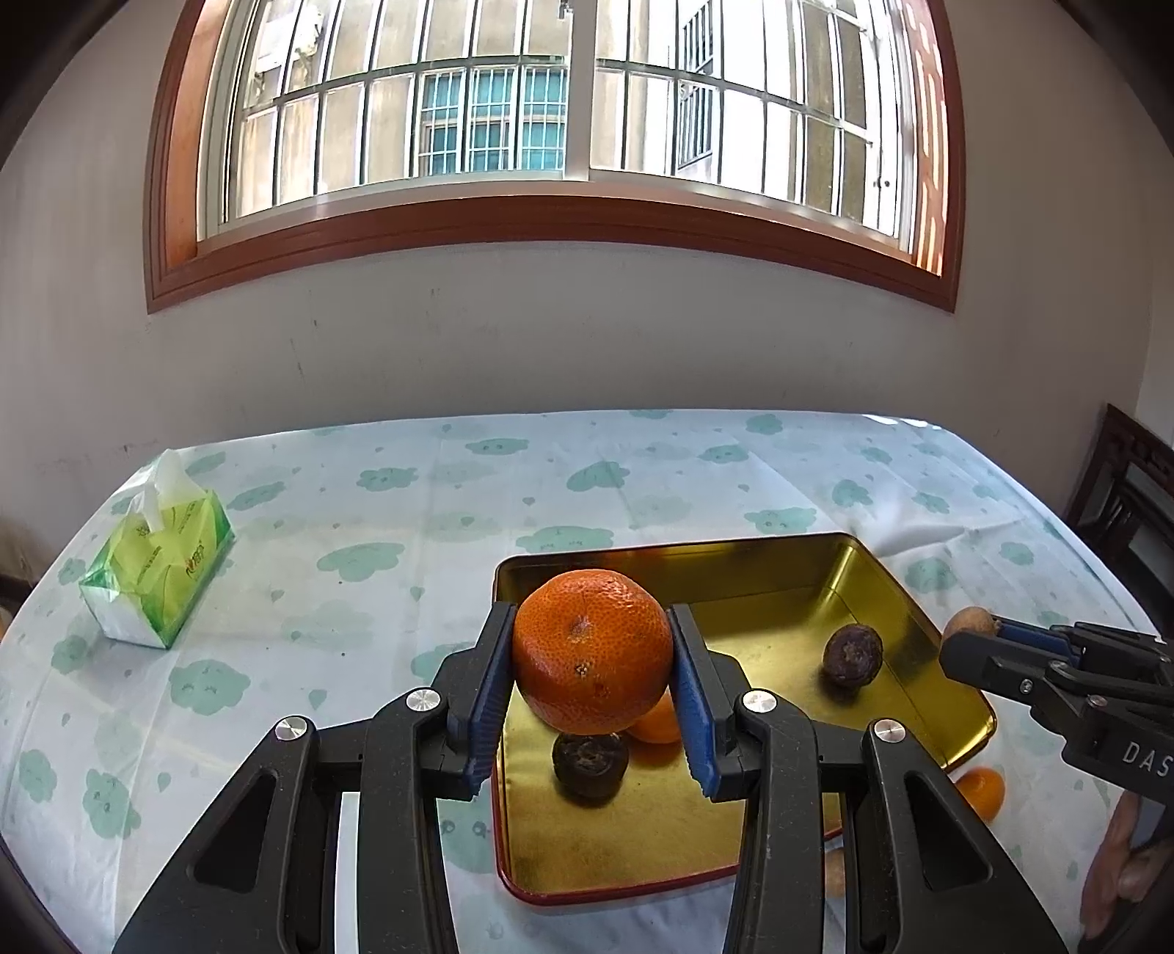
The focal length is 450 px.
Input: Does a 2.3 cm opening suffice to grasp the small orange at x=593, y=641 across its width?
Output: No.
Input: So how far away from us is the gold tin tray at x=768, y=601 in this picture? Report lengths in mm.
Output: The camera is 285 mm from the gold tin tray at x=768, y=601.
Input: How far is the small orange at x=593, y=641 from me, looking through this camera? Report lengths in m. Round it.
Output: 0.10 m.
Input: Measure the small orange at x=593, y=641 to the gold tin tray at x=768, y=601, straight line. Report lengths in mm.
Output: Around 228 mm.
